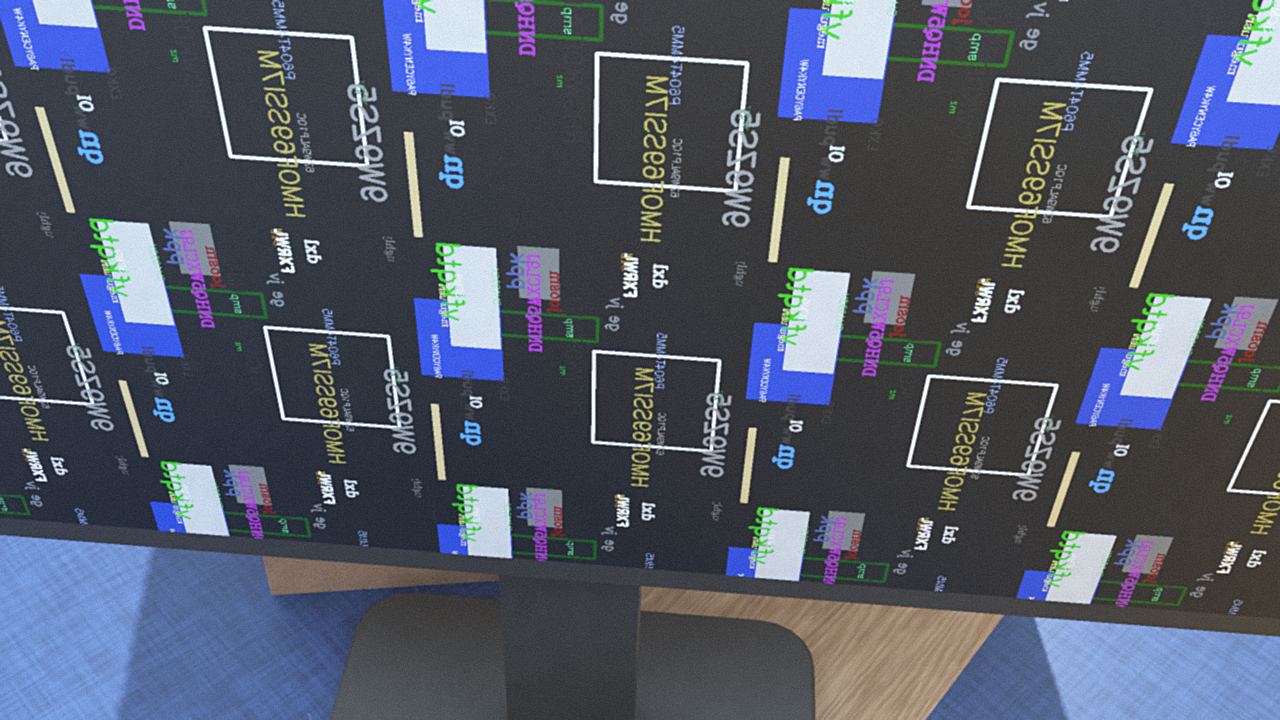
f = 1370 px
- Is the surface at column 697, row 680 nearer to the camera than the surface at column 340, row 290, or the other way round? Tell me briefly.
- The surface at column 340, row 290, I think.
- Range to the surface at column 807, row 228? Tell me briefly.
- I'd estimate 401 millimetres.
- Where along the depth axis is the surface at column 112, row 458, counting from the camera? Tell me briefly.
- 491 millimetres.
